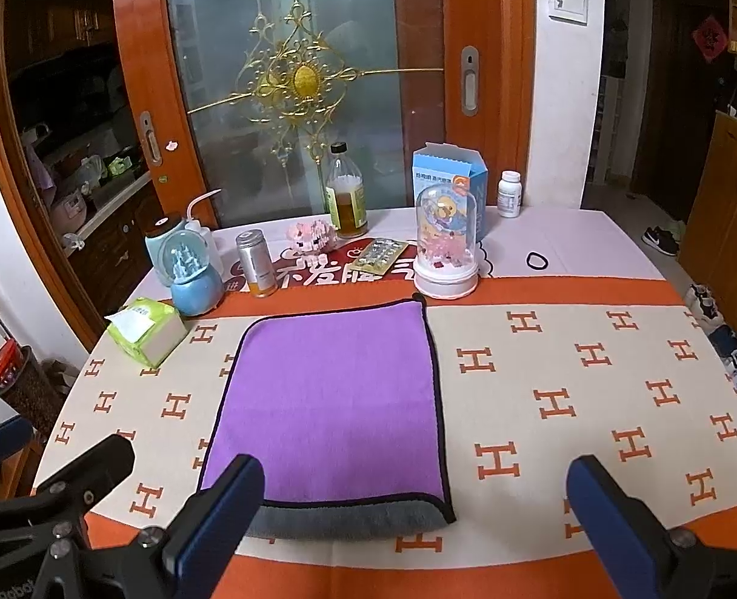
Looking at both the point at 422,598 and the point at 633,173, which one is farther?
the point at 633,173

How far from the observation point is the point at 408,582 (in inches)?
10.63

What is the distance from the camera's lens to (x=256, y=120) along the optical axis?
79.1cm

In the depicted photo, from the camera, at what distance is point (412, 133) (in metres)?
0.804

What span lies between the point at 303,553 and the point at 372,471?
0.385 ft

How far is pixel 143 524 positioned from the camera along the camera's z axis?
1.099ft

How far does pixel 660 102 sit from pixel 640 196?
0.939 meters

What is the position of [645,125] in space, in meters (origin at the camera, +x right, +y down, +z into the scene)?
(2.248, -1.606, 2.259)

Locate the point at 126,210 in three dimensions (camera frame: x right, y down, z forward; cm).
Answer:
(-122.3, -48.6, 154.3)

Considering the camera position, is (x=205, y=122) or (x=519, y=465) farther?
(x=205, y=122)

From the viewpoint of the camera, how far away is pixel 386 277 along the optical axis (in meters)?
0.643

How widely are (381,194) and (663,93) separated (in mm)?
2771

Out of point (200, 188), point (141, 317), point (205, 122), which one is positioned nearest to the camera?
point (141, 317)

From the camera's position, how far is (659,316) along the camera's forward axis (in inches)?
19.19

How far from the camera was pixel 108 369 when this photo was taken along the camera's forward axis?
1.846 feet

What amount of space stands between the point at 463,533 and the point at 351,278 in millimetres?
458

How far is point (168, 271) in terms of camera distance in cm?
60.4

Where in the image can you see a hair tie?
(539,261)
